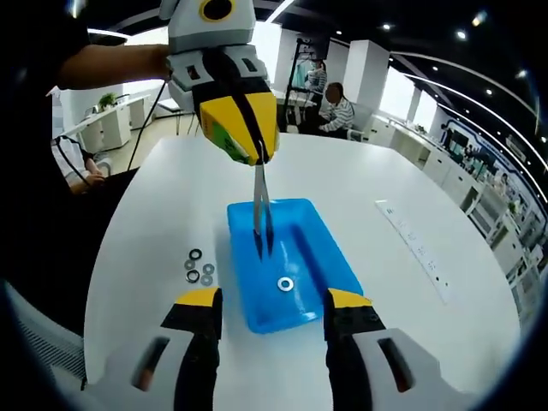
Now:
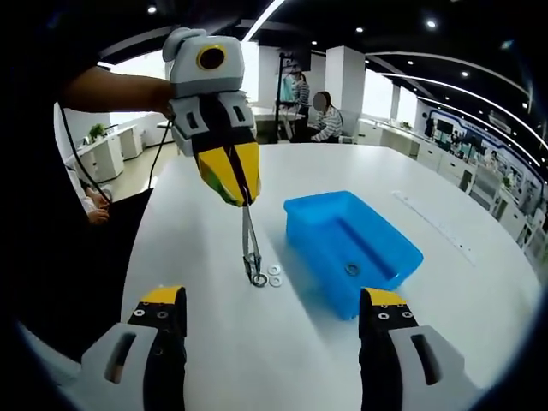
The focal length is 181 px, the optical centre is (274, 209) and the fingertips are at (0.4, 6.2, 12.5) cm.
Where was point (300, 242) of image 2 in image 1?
[235, 248]
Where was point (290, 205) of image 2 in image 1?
[234, 209]
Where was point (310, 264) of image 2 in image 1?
[239, 271]
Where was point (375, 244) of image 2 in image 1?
[322, 262]
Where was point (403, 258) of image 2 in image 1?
[342, 281]
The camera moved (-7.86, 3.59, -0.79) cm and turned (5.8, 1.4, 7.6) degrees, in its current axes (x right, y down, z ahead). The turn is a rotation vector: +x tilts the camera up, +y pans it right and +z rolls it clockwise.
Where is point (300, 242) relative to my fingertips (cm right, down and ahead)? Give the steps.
In image 1: (235, 248)
Lens distortion: small
With the camera's turn undone = (235, 248) rotated by (-5.8, -1.4, -7.6) degrees = (236, 273)
Shift in x = 236 − 300 = -64 px
Pixels from centre = 236 − 274 = -38 px
Depth = (focal length × move right − pixels from centre × move ahead) / shift = (181 × (-7.86) − (-38) × (-0.79)) / (-64) = (-1422.66 − 30.02) / (-64) = -1452.68 / (-64) = 22.7 cm
Right of the camera ≈ 3.3 cm
Down from the camera ≈ 4.3 cm
Offset = (right, down, depth) − fingertips = (3.3, 4.3, 22.7) − (0.4, 6.2, 12.5) = (2.9, -1.9, 10.2) cm
Between the fingers? no
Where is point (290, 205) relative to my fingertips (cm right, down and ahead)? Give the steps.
In image 1: (234, 209)
Lens distortion: small
With the camera's turn undone = (234, 209) rotated by (-5.8, -1.4, -7.6) degrees = (231, 233)
Shift in x = 231 − 290 = -59 px
Pixels from centre = 231 − 274 = -43 px
Depth = (focal length × move right − pixels from centre × move ahead) / shift = (181 × (-7.86) − (-43) × (-0.79)) / (-59) = (-1422.66 − 33.97) / (-59) = -1456.63 / (-59) = 24.7 cm
Right of the camera = (x − centre x) × depth / focal length = (290 − 274) × 24.7 / 181 = 2.2 cm
Down from the camera = (y − centre y) × depth / focal length = (205 − 209) × 24.7 / 181 = -0.5 cm
Offset = (right, down, depth) − fingertips = (2.2, -0.5, 24.7) − (0.4, 6.2, 12.5) = (1.8, -6.7, 12.2) cm
Between the fingers? no
